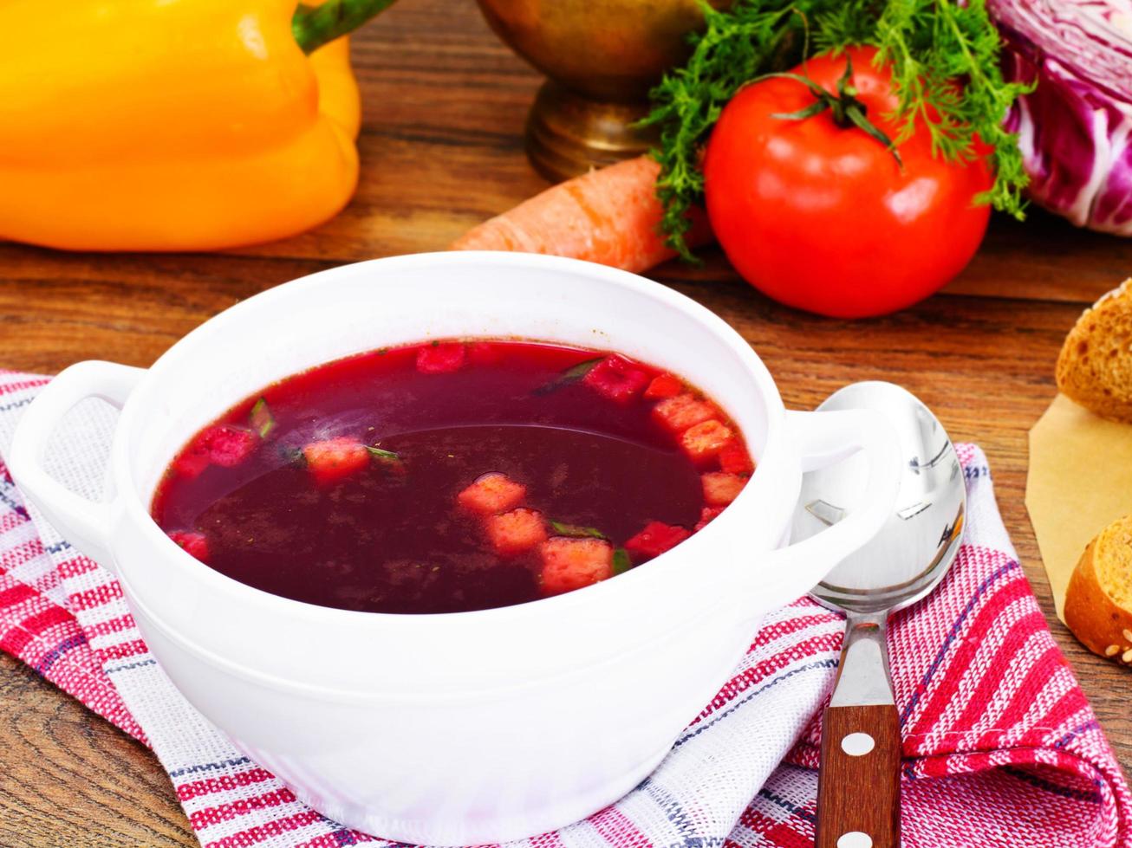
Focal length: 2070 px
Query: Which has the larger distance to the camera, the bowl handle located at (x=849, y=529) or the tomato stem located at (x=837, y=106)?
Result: The tomato stem
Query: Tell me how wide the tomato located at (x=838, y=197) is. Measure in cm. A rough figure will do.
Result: About 8 cm
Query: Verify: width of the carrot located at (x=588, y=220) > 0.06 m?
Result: No
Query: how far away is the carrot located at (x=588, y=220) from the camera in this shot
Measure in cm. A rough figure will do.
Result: About 65 cm
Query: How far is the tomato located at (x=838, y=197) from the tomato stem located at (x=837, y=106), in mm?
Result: About 27 mm
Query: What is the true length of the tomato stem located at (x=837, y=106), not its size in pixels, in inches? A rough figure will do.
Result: About 2 in
